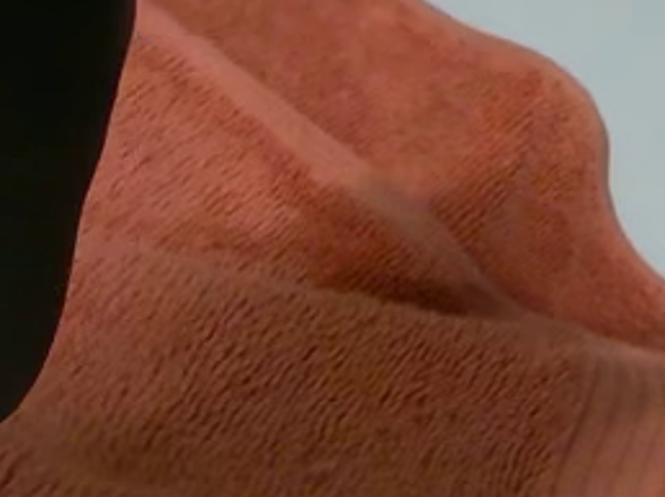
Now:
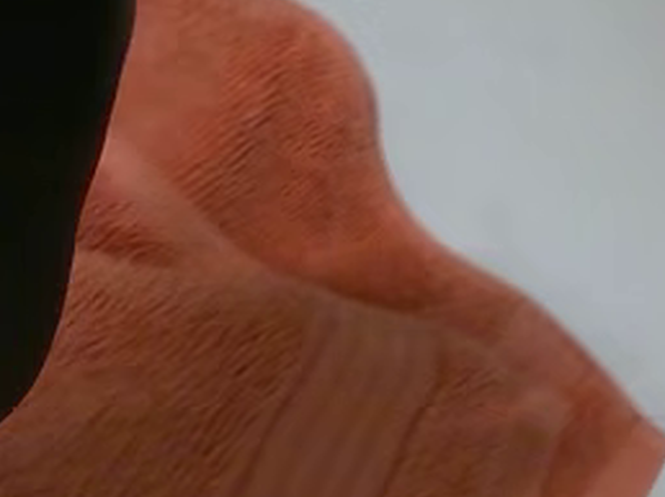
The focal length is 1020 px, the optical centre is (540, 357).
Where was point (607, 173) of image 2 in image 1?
out of view
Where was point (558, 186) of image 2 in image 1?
out of view
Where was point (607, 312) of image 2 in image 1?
out of view
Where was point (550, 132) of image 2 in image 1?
out of view
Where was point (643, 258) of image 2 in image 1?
out of view
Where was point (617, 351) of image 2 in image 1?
out of view
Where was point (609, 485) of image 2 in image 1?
out of view
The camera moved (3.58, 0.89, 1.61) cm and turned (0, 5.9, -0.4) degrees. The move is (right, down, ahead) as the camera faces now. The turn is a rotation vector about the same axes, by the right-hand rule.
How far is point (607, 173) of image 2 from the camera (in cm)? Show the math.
Match in image 1: out of view, so can't triangulate
Depth by eye ≈ 41.4 cm
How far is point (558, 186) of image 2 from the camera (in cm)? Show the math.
Match in image 1: out of view, so can't triangulate
Depth by eye ≈ 38.1 cm
